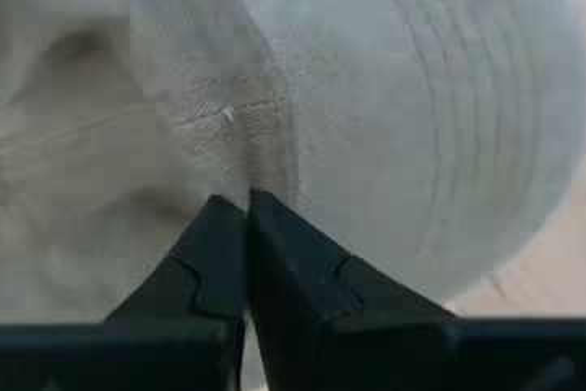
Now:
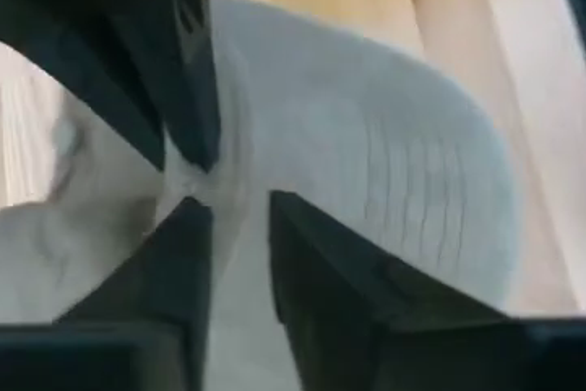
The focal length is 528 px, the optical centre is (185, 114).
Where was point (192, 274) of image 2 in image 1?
on the gripper
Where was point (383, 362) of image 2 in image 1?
on the gripper
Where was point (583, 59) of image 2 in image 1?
out of view
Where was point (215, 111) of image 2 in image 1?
moved
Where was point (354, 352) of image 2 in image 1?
on the gripper
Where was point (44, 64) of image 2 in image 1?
moved
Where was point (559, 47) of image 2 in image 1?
out of view
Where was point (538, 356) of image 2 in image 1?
on the gripper
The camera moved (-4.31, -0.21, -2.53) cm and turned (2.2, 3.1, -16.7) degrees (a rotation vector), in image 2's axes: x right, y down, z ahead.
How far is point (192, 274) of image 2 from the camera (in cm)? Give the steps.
In image 1: it moves with the camera, so can't triangulate
Depth ~ 7.0 cm
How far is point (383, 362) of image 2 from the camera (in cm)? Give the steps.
In image 1: it moves with the camera, so can't triangulate
Depth ~ 5.7 cm
